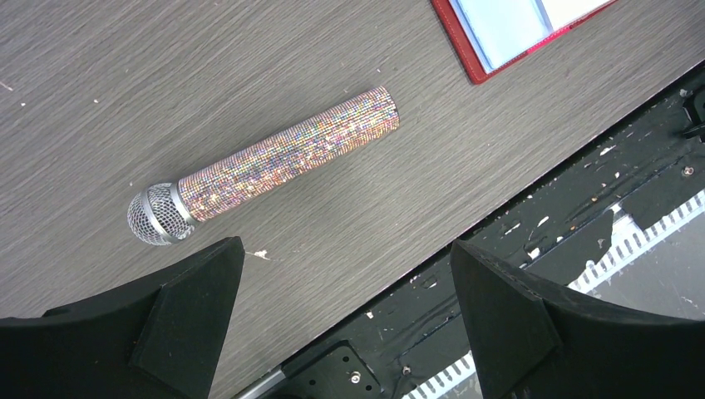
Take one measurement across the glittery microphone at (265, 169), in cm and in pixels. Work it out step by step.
True size ≈ 22.7 cm
Opposite edges: (131, 228), (397, 112)
Apparent size = √((397 − 131)² + (228 − 112)²) = 290 px
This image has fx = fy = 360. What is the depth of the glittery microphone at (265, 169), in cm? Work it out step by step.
Depth = focal length × true size ÷ apparent size = 360 × 22.7 ÷ 290 = 28.2 cm
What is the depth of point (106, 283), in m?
0.32
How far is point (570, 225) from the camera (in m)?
0.36
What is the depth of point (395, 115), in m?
0.29
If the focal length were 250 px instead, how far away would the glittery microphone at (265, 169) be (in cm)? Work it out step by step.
Depth = focal length × true size ÷ apparent size = 250 × 22.7 ÷ 290 = 19.6 cm
